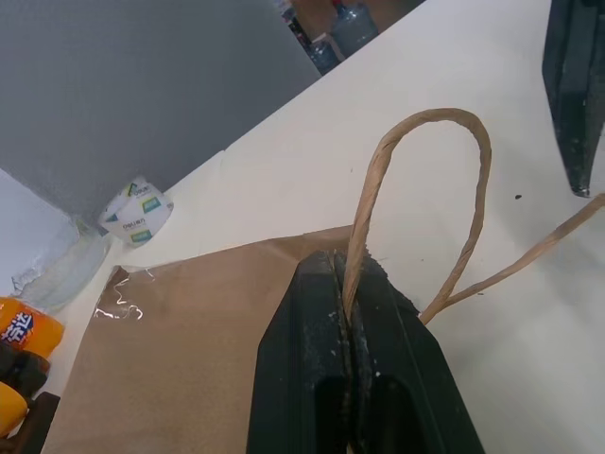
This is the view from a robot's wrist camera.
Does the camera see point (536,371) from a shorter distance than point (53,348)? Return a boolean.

true

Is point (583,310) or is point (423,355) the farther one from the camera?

point (583,310)

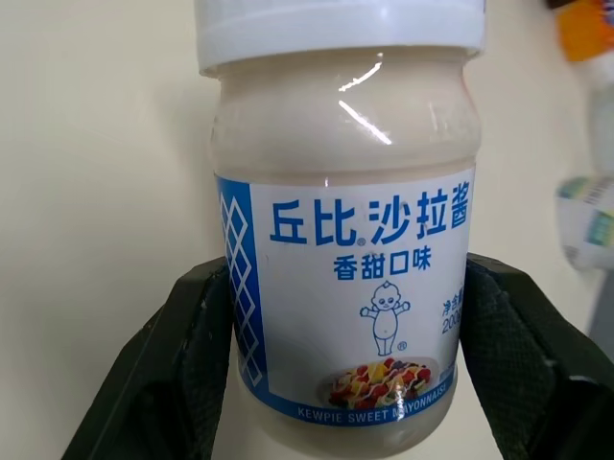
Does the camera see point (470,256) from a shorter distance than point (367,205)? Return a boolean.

false

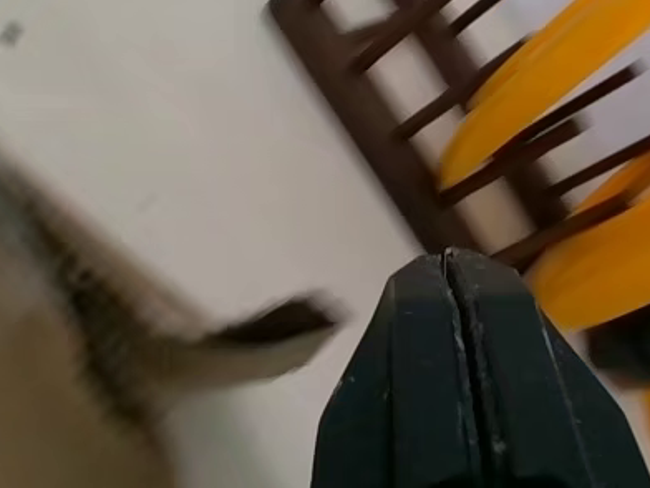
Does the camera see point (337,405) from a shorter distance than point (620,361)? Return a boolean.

true

